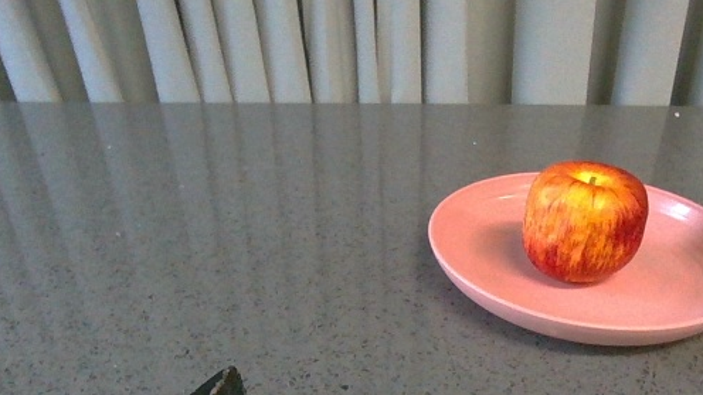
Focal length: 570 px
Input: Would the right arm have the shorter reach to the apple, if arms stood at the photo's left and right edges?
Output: yes
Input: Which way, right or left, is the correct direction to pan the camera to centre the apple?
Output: right
